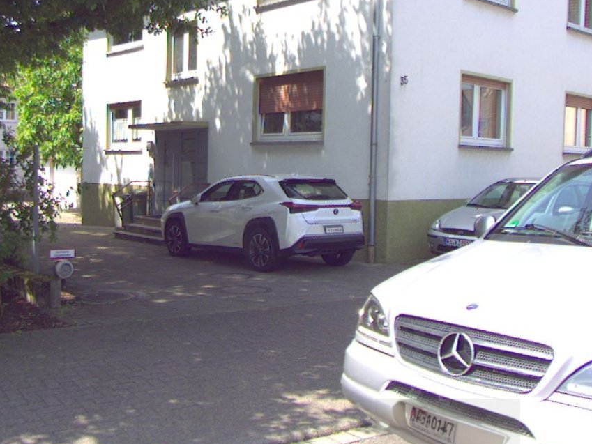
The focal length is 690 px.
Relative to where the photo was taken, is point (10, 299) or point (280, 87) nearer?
point (10, 299)

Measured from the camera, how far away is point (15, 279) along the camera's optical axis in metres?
7.47

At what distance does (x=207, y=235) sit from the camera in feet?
38.8

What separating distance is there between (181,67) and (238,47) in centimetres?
227

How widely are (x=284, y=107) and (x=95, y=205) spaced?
875 cm

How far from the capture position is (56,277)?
834 cm

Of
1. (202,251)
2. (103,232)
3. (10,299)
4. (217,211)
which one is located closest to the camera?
(10,299)

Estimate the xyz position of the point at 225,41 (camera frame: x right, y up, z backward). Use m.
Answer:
(-1.56, 3.80, -14.77)

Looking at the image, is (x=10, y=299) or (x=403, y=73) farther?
(x=403, y=73)

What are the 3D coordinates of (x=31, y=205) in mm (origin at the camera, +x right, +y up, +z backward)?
(-3121, 183, -7751)

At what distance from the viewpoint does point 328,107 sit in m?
12.8

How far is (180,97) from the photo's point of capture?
15.9 meters

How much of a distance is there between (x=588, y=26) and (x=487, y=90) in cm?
370

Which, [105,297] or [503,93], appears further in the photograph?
[503,93]

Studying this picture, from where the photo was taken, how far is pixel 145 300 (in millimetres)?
7494

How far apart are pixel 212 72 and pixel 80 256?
5590mm

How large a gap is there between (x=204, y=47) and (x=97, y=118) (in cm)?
613

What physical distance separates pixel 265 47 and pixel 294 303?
7646 mm

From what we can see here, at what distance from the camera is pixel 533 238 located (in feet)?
13.6

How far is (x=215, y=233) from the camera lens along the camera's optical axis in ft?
38.3

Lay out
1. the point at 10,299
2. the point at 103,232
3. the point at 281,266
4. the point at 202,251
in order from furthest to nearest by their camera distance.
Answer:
1. the point at 103,232
2. the point at 202,251
3. the point at 281,266
4. the point at 10,299

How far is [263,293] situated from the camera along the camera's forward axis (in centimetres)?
804

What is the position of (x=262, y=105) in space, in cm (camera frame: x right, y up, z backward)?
(-72, 233, -1422)
